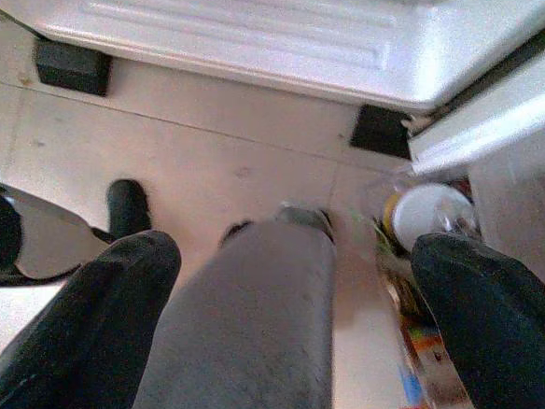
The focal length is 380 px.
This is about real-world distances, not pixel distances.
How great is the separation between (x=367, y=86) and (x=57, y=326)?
1.334 feet

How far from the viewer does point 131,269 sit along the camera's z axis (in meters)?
0.075

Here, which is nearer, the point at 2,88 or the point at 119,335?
the point at 119,335

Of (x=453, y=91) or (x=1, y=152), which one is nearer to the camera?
(x=453, y=91)

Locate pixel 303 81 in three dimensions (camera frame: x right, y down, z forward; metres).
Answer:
(0.036, -0.139, 0.431)

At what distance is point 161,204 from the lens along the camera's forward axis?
0.622 m

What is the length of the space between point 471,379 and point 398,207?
27.7cm

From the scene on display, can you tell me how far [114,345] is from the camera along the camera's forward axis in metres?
0.067

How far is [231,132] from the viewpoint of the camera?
0.590 metres

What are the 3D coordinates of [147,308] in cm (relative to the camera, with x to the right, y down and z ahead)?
(-2.8, 2.3, 8.4)

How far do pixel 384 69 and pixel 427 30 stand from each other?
0.058 meters

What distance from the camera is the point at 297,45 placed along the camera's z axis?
41.7cm

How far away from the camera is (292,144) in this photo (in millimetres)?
576

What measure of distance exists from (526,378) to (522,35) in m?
0.238

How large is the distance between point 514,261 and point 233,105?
53.8 cm

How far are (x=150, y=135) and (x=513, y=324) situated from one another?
60.8 centimetres

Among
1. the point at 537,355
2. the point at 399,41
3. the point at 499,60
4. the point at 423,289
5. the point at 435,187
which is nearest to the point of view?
the point at 537,355

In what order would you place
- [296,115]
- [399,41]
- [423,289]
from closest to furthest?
[423,289], [399,41], [296,115]

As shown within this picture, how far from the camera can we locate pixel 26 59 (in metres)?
0.612

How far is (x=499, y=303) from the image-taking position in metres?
0.067

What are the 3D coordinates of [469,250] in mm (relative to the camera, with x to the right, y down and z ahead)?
(43, 10, 82)

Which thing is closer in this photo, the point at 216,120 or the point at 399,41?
the point at 399,41

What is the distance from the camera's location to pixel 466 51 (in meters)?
0.311
